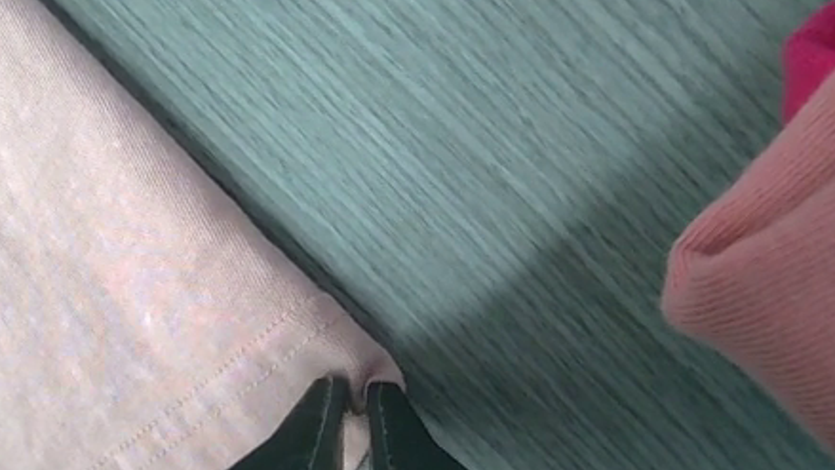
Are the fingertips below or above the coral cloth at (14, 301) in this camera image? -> In the camera image, the fingertips are below the coral cloth at (14, 301).
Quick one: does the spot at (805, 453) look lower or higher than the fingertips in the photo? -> The spot at (805, 453) is lower in the photo.
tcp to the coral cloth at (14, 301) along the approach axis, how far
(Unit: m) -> I'd say 0.028 metres.
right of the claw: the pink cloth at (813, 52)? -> yes
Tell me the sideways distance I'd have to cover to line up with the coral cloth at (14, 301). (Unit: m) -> Just about 0.078 metres to the left.
